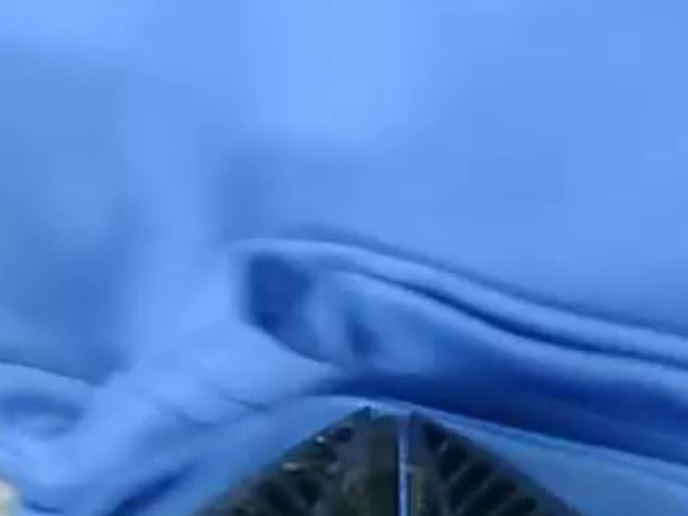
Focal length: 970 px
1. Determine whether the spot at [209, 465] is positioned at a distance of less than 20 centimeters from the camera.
yes
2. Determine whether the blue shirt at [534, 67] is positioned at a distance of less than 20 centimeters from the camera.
yes
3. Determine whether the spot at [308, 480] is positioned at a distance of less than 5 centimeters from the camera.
no
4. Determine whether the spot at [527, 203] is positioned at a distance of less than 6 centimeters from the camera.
no
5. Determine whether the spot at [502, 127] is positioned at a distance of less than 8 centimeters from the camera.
no
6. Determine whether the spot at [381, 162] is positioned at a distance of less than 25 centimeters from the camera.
yes
